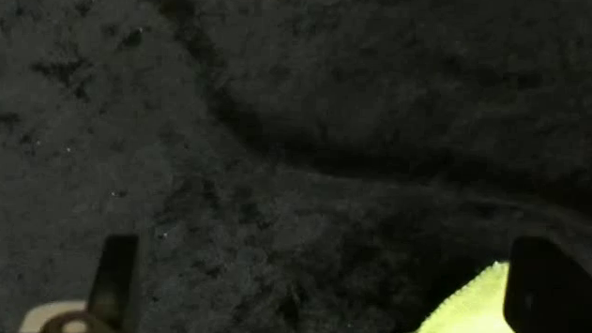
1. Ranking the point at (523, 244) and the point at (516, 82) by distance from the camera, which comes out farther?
The point at (516, 82)
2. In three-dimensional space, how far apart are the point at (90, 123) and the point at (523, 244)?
16.4 centimetres
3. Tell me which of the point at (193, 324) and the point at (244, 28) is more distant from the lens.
The point at (193, 324)
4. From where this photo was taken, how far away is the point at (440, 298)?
29.3 centimetres
